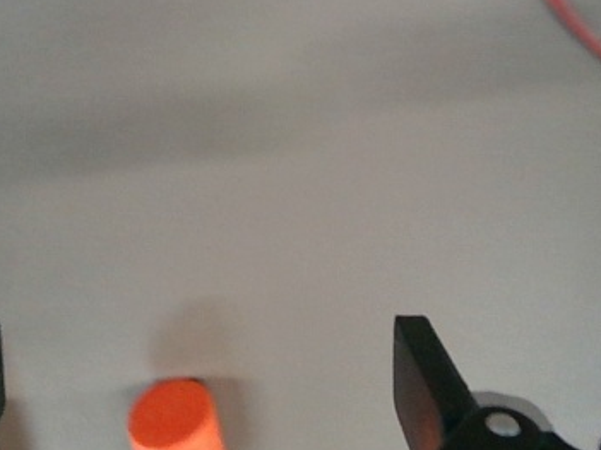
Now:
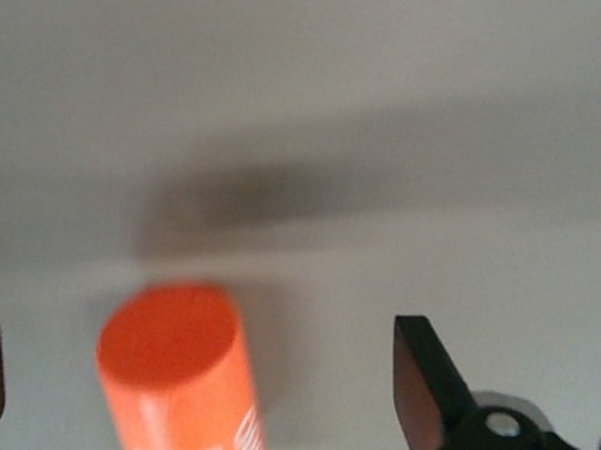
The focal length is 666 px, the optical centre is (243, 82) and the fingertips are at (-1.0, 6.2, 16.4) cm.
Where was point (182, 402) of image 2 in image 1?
out of view
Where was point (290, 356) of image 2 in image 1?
[246, 422]
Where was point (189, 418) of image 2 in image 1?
out of view
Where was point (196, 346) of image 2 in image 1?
[187, 417]
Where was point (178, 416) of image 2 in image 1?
out of view
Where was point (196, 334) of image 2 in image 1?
[186, 410]
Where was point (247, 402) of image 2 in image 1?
out of view
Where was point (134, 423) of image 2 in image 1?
out of view
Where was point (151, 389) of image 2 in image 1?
[160, 446]
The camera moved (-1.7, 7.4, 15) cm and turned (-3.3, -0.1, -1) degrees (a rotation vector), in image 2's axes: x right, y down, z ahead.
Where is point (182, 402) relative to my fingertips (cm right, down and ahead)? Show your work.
In image 1: out of view, so can't triangulate
Estimated depth ≈ 19.3 cm
Right of the camera = (x - centre x) · depth / focal length = (182 - 243) · 19.3 / 666 = -1.8 cm
Down from the camera = (y - centre y) · depth / focal length = (402 - 82) · 19.3 / 666 = 9.3 cm
Offset = (right, down, depth) - fingertips = (-1.8, 9.3, 19.3) - (-1.0, 6.2, 16.4) = (-0.8, 3.1, 2.9) cm
Between the fingers? no
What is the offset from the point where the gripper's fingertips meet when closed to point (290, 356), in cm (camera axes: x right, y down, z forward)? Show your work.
In image 1: (246, 422)
Lens distortion: small
Corrected for the turn = (246, 422) rotated by (3.3, 0.1, 1) degrees = (242, 375)
Shift in x = 242 - 290 = -48 px
Pixels from centre = 242 - 243 = -1 px
Depth = (focal length · move right - pixels from centre · move ahead) / shift = (666 · (-1.7) - (-1) · 15) / (-48) = (-1132.2 - (-15)) / (-48) = -1117.2 / (-48) = 23.3 cm
Right of the camera = (x - centre x) · depth / focal length = (290 - 243) · 23.3 / 666 = 1.6 cm
Down from the camera = (y - centre y) · depth / focal length = (356 - 82) · 23.3 / 666 = 9.6 cm
Offset = (right, down, depth) - fingertips = (1.6, 9.6, 23.3) - (-1.0, 6.2, 16.4) = (2.6, 3.4, 6.9) cm
Between the fingers? no
